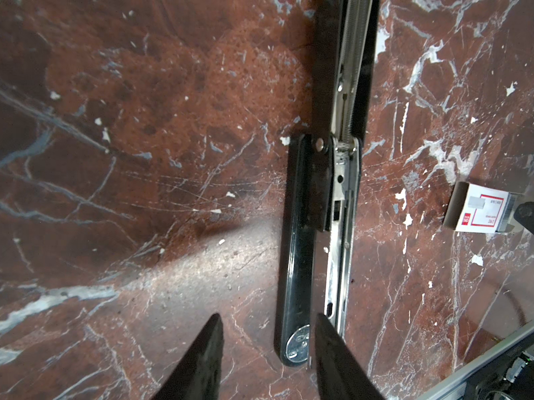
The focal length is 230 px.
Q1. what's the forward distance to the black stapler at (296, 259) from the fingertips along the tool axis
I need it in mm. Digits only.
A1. 49

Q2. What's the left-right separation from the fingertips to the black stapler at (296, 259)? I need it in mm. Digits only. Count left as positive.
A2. -19

